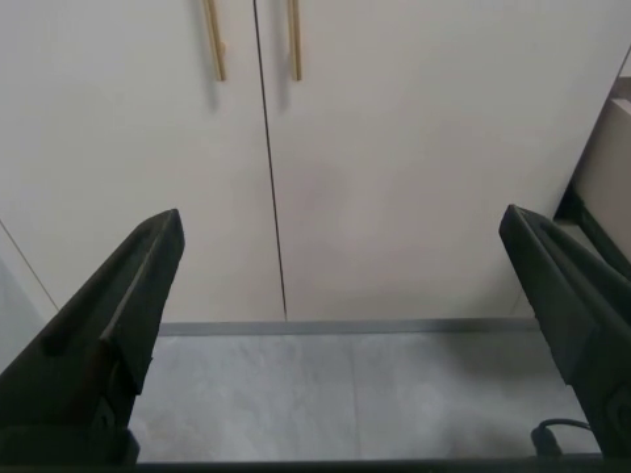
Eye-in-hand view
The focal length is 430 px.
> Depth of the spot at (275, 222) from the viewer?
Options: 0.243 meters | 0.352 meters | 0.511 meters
0.511 meters
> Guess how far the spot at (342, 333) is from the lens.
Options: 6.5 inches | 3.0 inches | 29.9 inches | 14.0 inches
29.9 inches
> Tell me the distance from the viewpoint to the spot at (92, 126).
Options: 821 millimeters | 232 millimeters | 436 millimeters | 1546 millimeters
436 millimeters
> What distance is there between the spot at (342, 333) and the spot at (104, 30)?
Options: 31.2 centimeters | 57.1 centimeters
57.1 centimeters
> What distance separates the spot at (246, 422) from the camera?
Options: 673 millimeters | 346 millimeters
673 millimeters
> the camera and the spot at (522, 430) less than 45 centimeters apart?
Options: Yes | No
No
